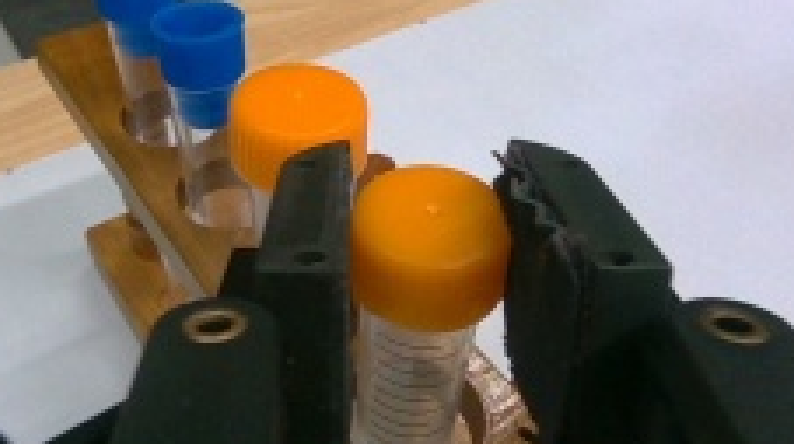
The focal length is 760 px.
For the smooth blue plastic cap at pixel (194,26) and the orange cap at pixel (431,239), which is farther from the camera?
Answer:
The smooth blue plastic cap is more distant.
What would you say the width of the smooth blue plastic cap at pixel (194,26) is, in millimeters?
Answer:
My estimate is 14mm.
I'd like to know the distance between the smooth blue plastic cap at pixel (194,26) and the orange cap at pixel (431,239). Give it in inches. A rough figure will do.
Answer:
My estimate is 3in.
